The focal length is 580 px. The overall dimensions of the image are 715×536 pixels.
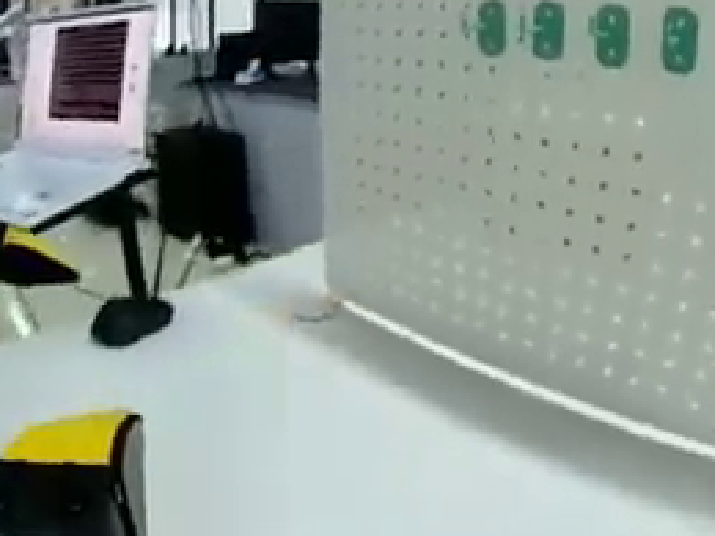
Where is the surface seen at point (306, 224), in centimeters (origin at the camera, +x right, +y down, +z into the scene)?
(-22.4, -18.9, 255.2)

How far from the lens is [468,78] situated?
1.475 feet

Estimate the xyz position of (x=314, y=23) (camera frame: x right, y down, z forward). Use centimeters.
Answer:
(-25.1, -129.0, 290.5)

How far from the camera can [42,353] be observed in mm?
566

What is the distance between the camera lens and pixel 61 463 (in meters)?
0.091

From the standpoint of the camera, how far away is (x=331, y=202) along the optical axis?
2.078 ft

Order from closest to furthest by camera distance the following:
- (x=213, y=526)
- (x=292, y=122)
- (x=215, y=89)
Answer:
(x=213, y=526) < (x=292, y=122) < (x=215, y=89)

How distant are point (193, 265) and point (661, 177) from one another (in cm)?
247.8

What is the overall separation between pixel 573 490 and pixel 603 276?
6.56 inches

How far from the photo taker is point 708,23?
295 mm

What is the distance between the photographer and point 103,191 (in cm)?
74.1

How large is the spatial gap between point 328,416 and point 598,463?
0.225 metres

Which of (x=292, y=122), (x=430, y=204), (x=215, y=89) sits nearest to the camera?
(x=430, y=204)

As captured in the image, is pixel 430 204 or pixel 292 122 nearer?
pixel 430 204

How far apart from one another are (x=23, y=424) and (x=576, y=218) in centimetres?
50.7

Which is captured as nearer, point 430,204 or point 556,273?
point 556,273

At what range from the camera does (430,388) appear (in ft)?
1.723

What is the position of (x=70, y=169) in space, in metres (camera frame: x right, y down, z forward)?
(-0.455, -0.133, 0.827)

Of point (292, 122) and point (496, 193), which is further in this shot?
point (292, 122)

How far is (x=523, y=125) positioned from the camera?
1.395 feet

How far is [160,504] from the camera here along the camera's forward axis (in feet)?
1.283

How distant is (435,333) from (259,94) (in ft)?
7.242

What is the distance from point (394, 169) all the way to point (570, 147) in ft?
0.618
